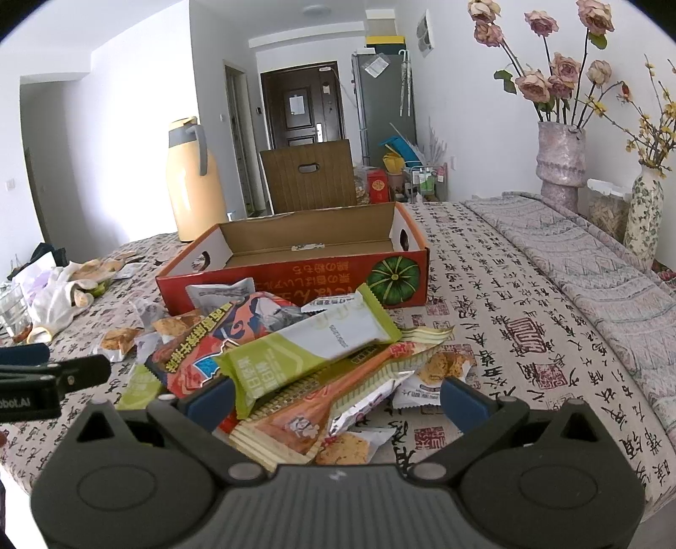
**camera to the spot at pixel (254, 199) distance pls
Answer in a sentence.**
The camera is separated from the spot at pixel (254, 199) by 370.6 centimetres.

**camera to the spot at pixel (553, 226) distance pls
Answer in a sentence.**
The camera is separated from the spot at pixel (553, 226) by 53.1 centimetres.

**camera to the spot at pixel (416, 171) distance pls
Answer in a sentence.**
The camera is separated from the spot at pixel (416, 171) by 194.7 centimetres.

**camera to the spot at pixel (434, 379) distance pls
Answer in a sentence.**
The camera is separated from the spot at pixel (434, 379) by 23.6 centimetres.

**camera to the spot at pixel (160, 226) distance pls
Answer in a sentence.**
The camera is separated from the spot at pixel (160, 226) by 287.2 centimetres.

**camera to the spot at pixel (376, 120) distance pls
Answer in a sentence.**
The camera is separated from the spot at pixel (376, 120) by 273.7 centimetres.

